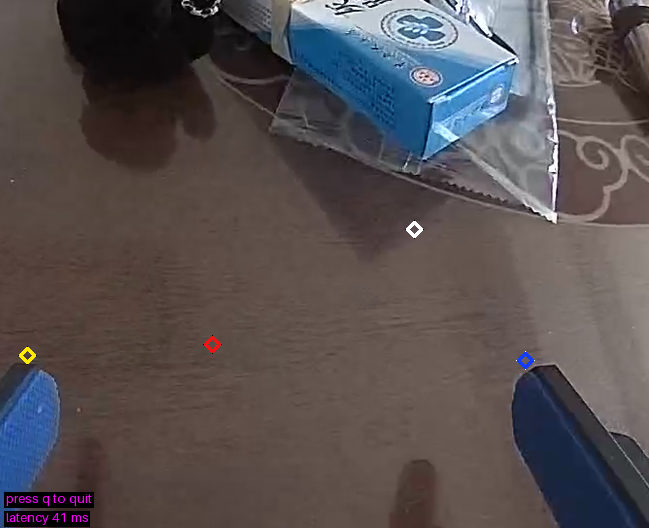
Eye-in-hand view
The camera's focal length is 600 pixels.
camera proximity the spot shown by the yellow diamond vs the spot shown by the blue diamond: spot shown by the yellow diamond
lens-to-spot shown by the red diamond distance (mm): 155
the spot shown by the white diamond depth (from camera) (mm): 184
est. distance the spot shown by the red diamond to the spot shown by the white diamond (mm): 71
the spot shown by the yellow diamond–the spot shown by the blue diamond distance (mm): 138
